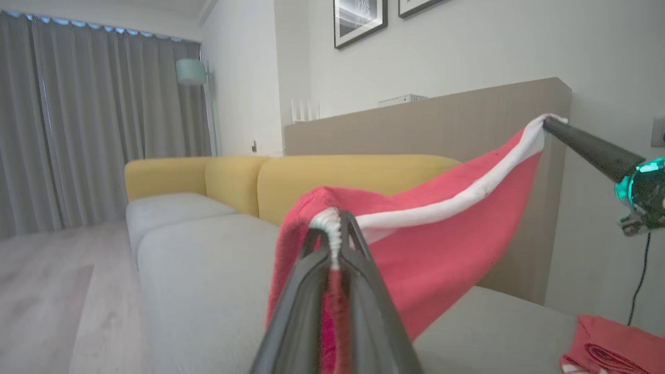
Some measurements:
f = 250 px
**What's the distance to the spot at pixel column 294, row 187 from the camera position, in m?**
1.19

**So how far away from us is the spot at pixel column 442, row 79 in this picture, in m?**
1.17

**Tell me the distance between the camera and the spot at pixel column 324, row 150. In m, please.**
1.49

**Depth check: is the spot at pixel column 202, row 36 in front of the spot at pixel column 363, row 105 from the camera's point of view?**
no

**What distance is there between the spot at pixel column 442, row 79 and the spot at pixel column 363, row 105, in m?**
0.51

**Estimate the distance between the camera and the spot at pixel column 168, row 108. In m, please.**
2.97

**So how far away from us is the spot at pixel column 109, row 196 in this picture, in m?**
2.70

